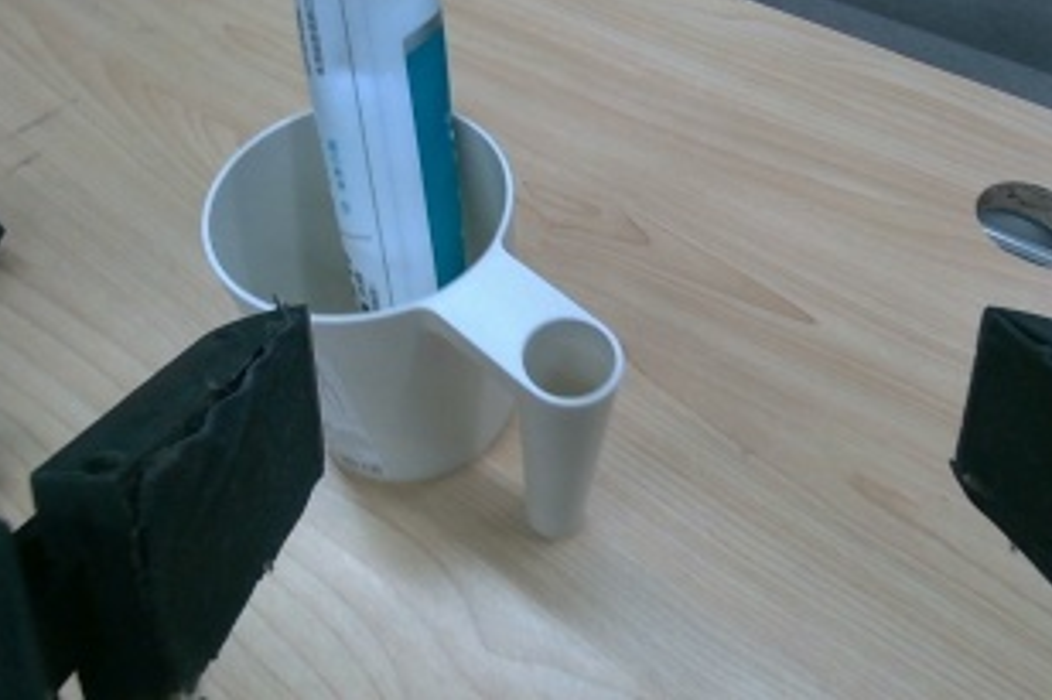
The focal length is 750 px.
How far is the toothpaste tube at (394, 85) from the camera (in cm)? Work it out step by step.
True span ~ 3.3 cm
Opposite edges: (311, 99), (445, 77)
Span in pixels = sqrt((445 - 311)**2 + (99 - 77)**2) = 136 px
Depth = focal length * true span / span in pixels = 750 * 3.3 / 136 = 18.2 cm
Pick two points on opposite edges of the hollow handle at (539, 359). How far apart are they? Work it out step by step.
True span ~ 6.1 cm
Opposite edges: (488, 253), (593, 472)
Span in pixels = sqrt((593 - 488)**2 + (472 - 253)**2) = 243 px
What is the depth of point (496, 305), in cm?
16.1
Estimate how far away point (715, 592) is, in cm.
22.1
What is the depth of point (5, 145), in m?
0.323
